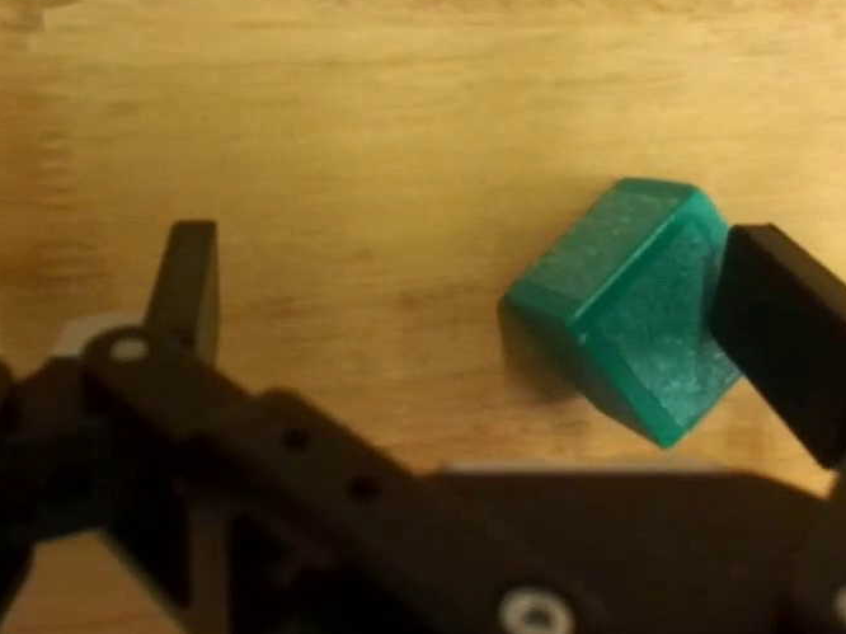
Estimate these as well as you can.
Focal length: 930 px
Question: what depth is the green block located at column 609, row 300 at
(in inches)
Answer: 6.3 in.

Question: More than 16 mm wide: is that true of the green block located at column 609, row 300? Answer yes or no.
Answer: Yes.

